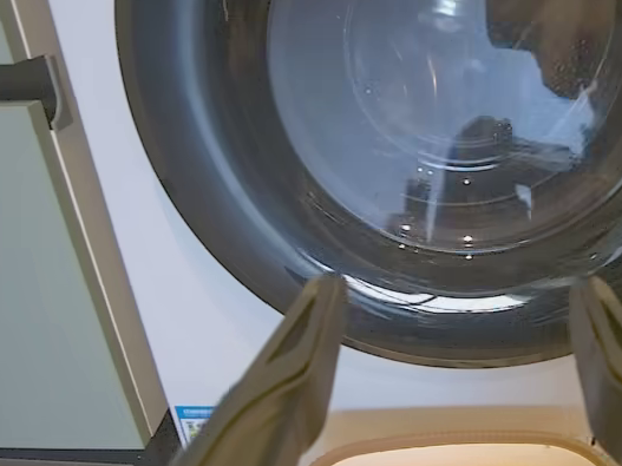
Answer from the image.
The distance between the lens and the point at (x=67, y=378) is 64.3 cm.
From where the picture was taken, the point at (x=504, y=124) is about 43.3 cm away.
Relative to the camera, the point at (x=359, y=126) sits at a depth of 45.8 cm.
